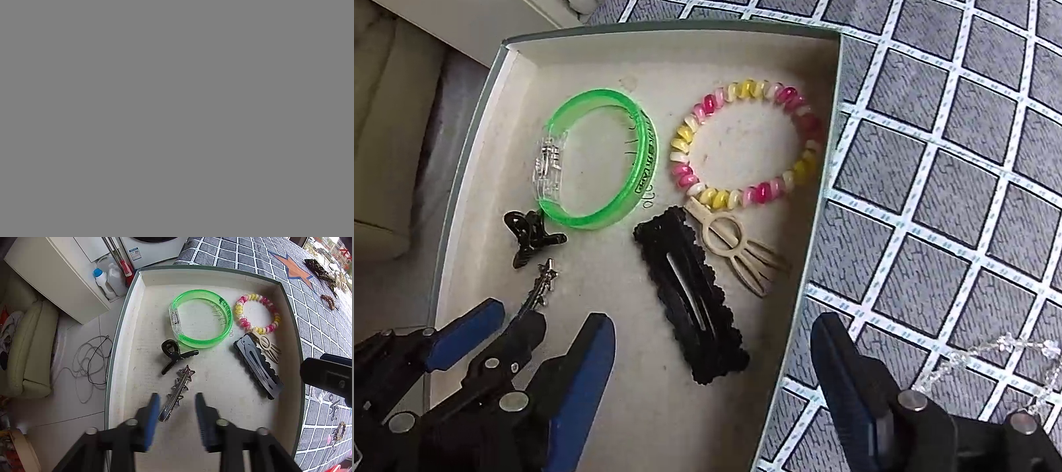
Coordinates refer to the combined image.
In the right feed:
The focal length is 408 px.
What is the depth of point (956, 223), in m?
0.159
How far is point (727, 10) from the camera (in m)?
0.217
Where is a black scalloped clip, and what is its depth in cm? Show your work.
Pixel: (693, 298)
Edges: (657, 215), (724, 375)
Apparent span = √((724 - 657)² + (375 - 215)²) = 173 px
Actual span ≈ 8.0 cm
Distance from the camera = focal length · actual span / apparent span = 408 · 8.0 / 173 = 18.9 cm
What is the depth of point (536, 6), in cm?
82.0
